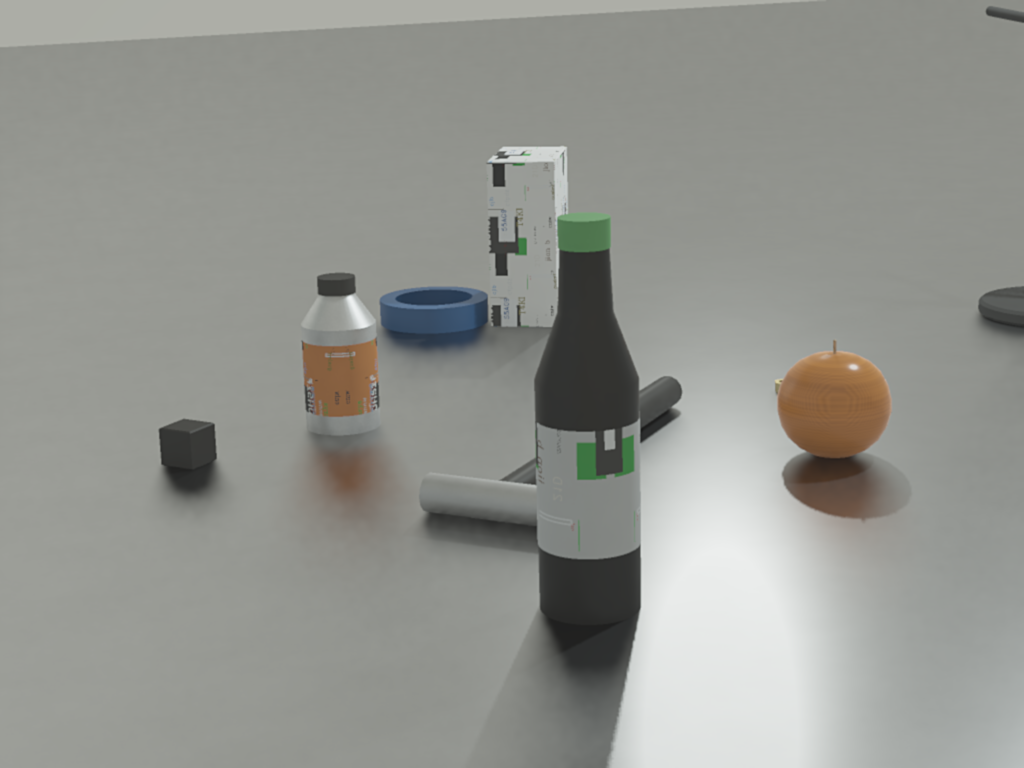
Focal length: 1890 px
The block at 187,444 sits 140 centimeters from the camera.
The actual distance between the box at 525,233 and the block at 187,444 is close to 51 centimeters.
In this image, the depth of the bottle at 340,360 is roughly 146 centimeters.
The Euclidean distance from pixel 492,181 to the bottle at 340,360 measures 39 centimeters.
From the viewpoint of this photo, the box at 525,233 is 180 centimeters away.
The distance separating pixel 90,375 and pixel 735,164 is roughly 140 centimeters.
